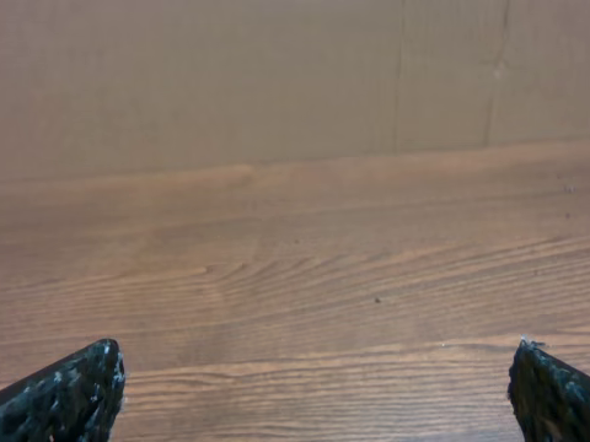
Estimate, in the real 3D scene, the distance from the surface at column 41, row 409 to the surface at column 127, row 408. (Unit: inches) 9.4 inches
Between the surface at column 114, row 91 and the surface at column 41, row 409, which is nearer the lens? The surface at column 41, row 409
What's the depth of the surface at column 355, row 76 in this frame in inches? 22.1 inches
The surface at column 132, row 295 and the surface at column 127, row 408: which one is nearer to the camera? The surface at column 127, row 408
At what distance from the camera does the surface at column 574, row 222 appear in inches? 16.3 inches
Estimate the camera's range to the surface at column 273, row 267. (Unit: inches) 15.7 inches
